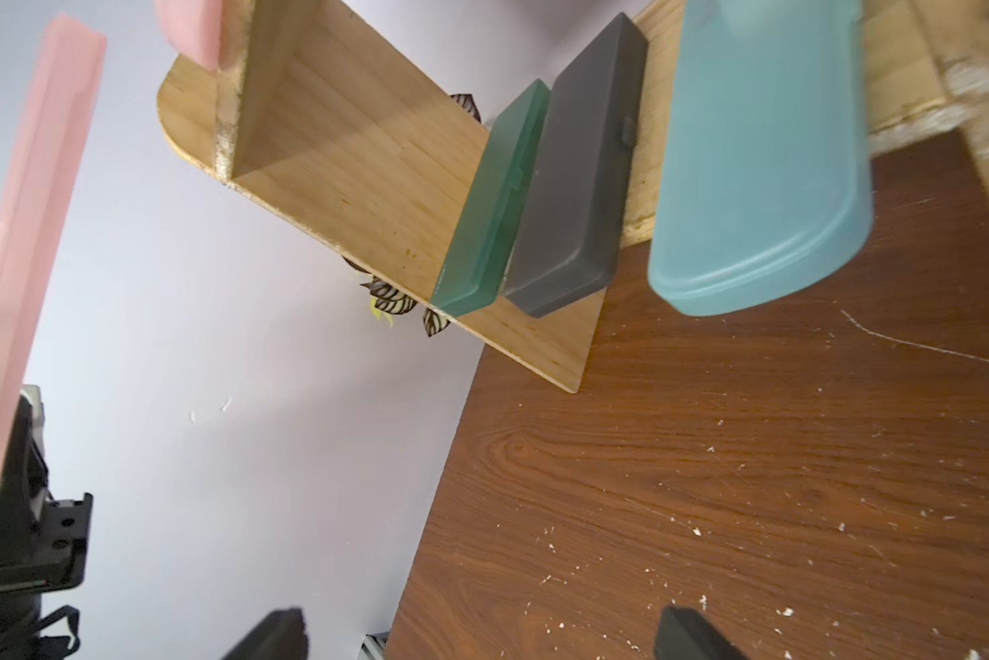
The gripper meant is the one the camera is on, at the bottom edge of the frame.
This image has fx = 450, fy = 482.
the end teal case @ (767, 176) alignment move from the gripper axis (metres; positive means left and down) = [-0.10, -0.08]
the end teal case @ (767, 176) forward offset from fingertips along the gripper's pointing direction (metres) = 0.12
